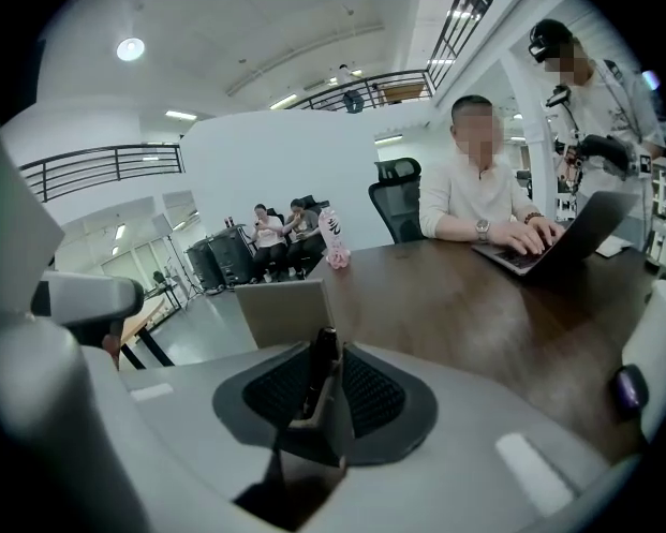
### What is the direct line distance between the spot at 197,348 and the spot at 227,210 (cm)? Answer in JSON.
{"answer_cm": 232}

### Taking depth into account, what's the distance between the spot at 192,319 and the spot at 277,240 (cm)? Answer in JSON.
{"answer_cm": 189}

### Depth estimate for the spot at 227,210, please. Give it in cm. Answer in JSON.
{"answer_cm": 259}

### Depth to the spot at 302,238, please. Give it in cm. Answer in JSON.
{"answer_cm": 200}

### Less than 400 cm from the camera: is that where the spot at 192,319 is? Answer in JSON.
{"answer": true}

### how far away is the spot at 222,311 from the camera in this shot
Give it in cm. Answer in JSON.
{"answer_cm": 204}

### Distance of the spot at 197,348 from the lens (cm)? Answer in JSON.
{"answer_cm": 139}

